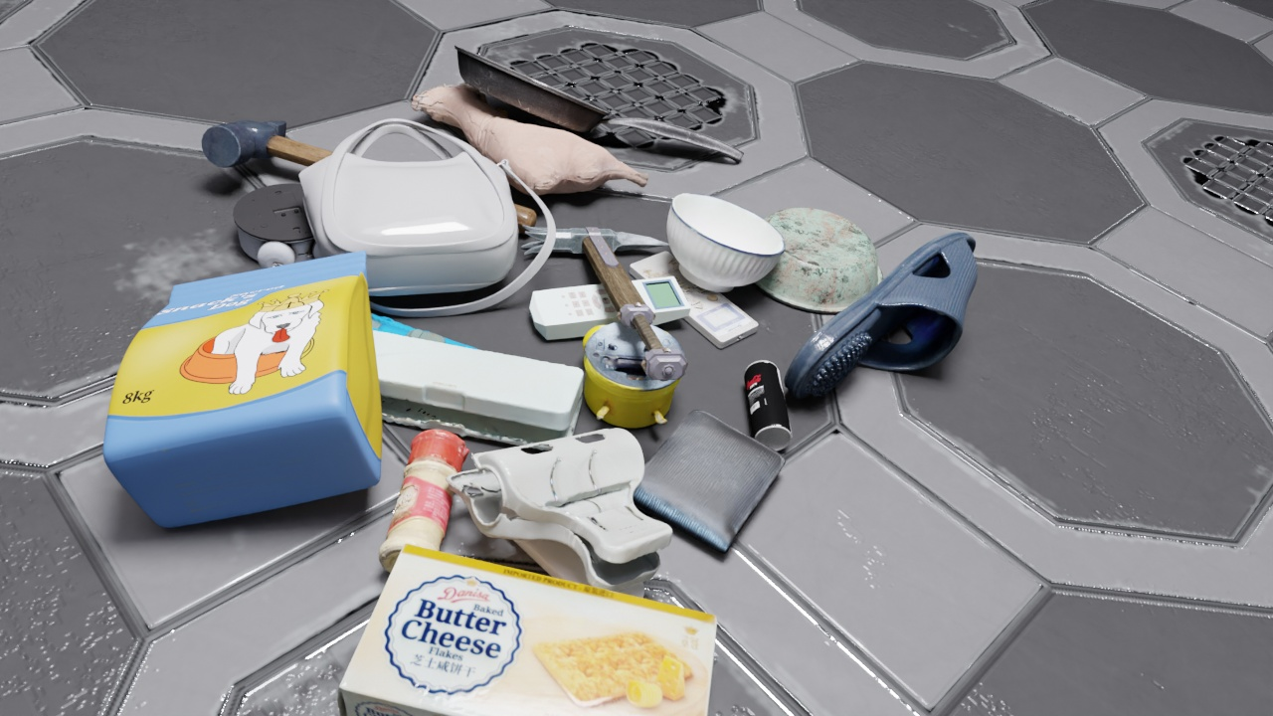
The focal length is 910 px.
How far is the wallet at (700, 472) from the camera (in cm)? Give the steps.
Edge pixels: (657, 450), (756, 507)
Real size parallel to the image plane ≈ 8.9 cm
Apparent size = √((756 − 657)² + (507 − 450)²) = 114 px
Distance = focal length × real size / apparent size = 910 × 8.9 / 114 = 71.0 cm
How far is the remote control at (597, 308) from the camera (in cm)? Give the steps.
Edge pixels: (530, 319), (688, 300)
Real size parallel to the image plane ≈ 14.6 cm
Apparent size = √((688 − 530)² + (319 − 300)²) = 159 px
Distance = focal length × real size / apparent size = 910 × 14.6 / 159 = 83.6 cm
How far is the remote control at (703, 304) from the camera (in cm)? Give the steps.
Edge pixels: (645, 257), (741, 340)
Real size parallel to the image plane ≈ 12.2 cm
Apparent size = √((741 − 645)² + (340 − 257)²) = 127 px
Distance = focal length × real size / apparent size = 910 × 12.2 / 127 = 87.4 cm
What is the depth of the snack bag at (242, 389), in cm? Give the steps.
Edge pixels: (109, 403), (381, 403)
Real size parallel to the image plane ≈ 19.6 cm
Apparent size = 381 − 109 = 272 px
Distance = focal length × real size / apparent size = 910 × 19.6 / 272 = 65.6 cm
